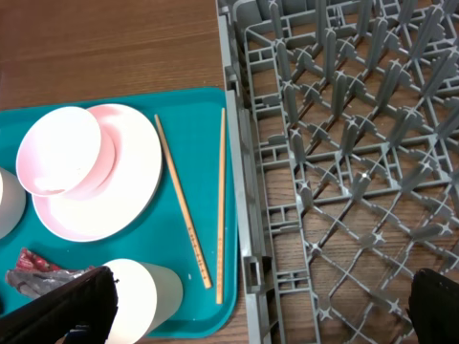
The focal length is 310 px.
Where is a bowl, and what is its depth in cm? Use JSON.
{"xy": [66, 156], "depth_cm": 43.4}
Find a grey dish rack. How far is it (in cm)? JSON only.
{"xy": [419, 142], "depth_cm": 34.7}
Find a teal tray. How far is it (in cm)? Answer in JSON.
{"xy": [148, 244], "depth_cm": 37.9}
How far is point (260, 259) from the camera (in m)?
0.28
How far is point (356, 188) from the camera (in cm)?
30.7
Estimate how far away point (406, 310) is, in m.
0.30
